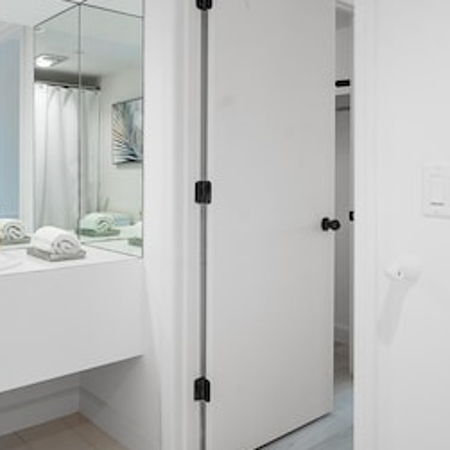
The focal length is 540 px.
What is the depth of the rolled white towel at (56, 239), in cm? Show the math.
Edge pixels: (31, 235), (82, 248)
Physical size ≈ 22.6 cm
Apparent size = sqrt((82 - 31)^2 + (248 - 235)^2) = 53 px
Distance = focal length * physical size / apparent size = 540 * 22.6 / 53 = 230.3 cm
